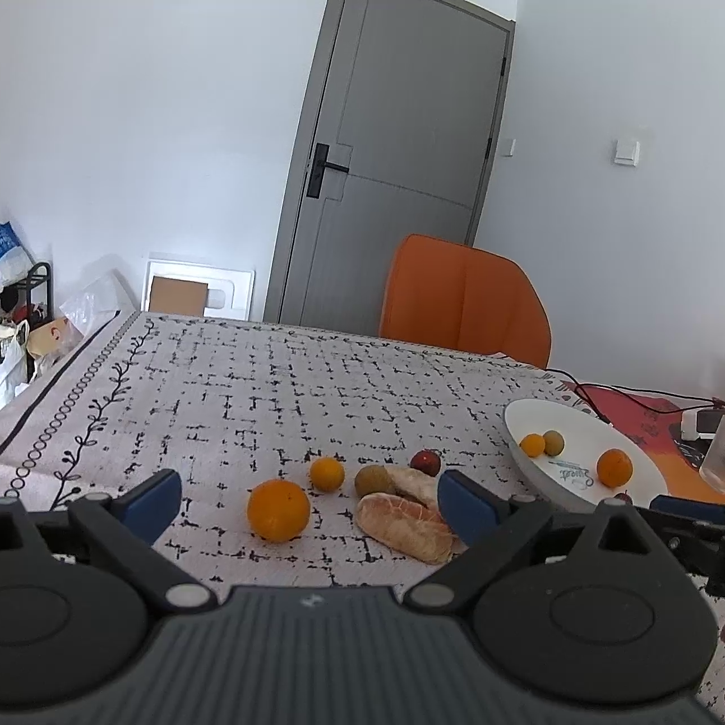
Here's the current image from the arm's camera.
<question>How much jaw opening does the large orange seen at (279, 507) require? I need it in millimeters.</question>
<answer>38 millimeters.</answer>
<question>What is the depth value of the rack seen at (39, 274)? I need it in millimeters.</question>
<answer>1529 millimeters.</answer>
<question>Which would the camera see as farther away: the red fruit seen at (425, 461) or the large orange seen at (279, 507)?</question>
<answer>The red fruit.</answer>
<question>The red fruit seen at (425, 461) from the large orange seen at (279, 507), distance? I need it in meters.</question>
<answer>0.138 meters.</answer>
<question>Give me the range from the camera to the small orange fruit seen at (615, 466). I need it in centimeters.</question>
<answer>33.3 centimeters.</answer>
